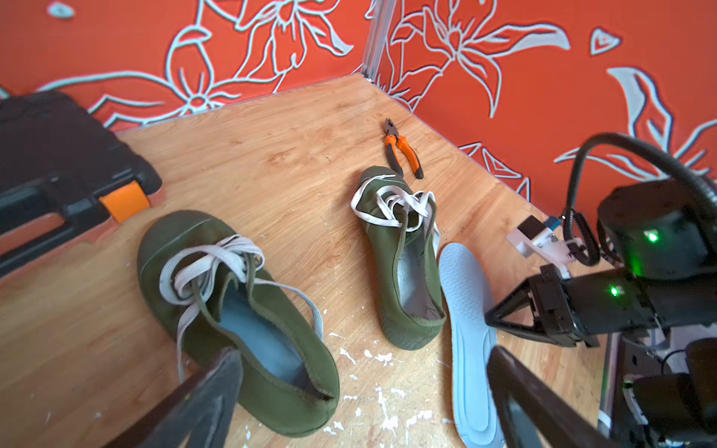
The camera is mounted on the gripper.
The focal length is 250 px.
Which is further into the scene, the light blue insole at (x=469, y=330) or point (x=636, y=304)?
the light blue insole at (x=469, y=330)
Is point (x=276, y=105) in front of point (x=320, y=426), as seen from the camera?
no
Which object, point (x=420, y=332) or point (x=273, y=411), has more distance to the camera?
point (x=420, y=332)
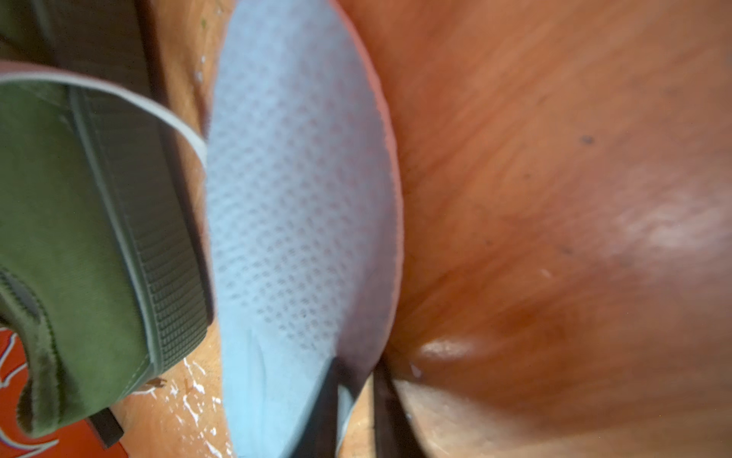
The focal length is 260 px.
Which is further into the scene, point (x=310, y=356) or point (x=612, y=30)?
point (x=310, y=356)
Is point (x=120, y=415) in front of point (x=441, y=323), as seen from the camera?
no
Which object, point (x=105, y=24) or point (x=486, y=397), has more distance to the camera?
point (x=105, y=24)
